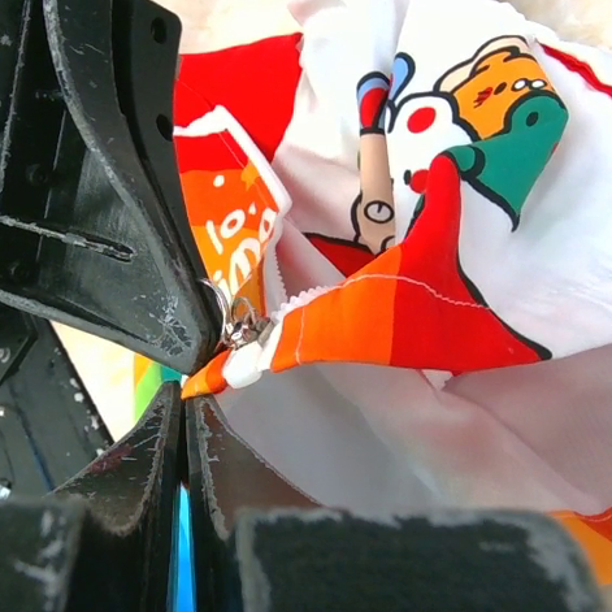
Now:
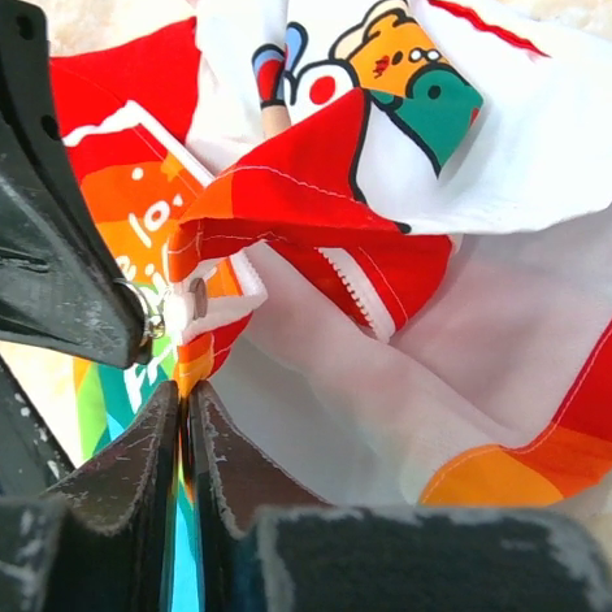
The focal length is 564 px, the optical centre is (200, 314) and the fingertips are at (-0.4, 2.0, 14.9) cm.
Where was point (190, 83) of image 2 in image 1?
[286, 98]
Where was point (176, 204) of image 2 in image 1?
[250, 213]
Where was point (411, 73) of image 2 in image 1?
[511, 101]
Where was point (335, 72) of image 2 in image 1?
[437, 103]
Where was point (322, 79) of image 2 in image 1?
[423, 110]
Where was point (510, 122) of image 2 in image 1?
[611, 170]
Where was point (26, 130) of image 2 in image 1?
[139, 123]
